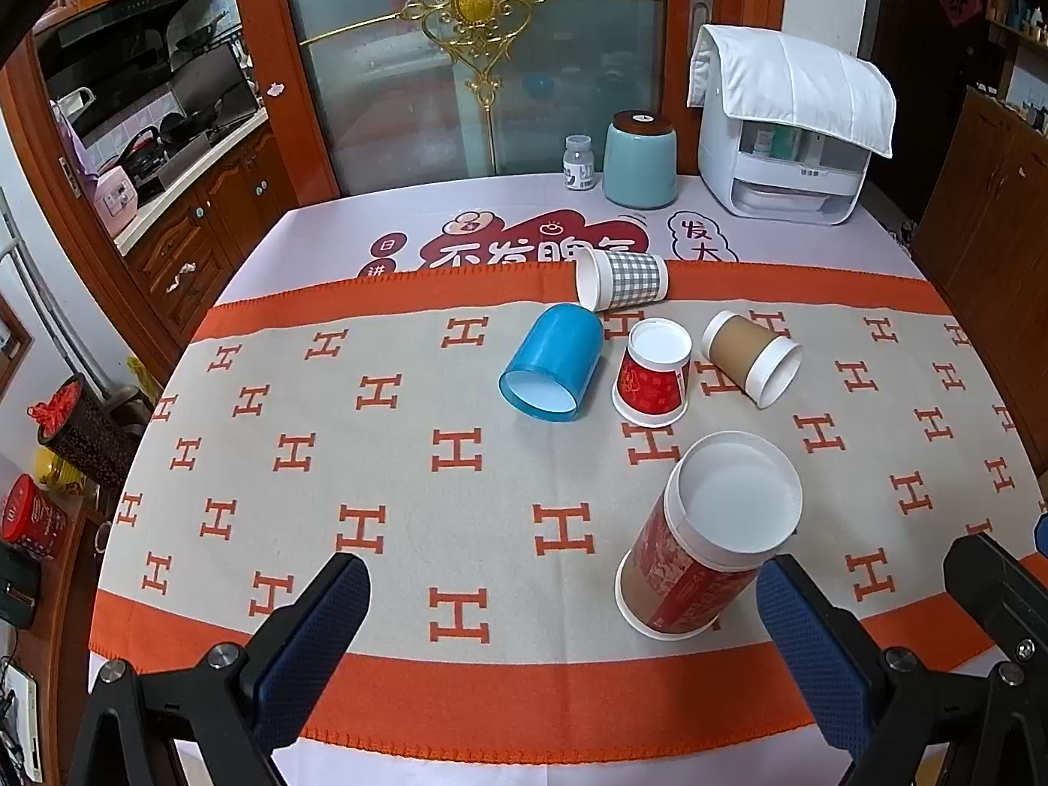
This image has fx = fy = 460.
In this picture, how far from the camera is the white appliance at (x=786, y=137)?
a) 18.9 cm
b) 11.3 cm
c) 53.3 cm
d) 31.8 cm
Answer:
c)
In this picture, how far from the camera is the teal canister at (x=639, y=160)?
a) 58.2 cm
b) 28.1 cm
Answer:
a)
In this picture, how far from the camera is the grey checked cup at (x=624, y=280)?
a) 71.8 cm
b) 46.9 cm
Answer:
b)
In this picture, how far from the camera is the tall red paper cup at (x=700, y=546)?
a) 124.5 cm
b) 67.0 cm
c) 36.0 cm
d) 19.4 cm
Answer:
d)
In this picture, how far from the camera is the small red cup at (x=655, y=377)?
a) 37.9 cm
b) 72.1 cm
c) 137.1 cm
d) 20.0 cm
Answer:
a)
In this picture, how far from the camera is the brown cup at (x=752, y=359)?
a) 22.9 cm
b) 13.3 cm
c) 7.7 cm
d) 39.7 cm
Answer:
d)
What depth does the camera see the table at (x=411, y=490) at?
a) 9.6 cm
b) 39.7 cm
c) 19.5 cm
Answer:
b)
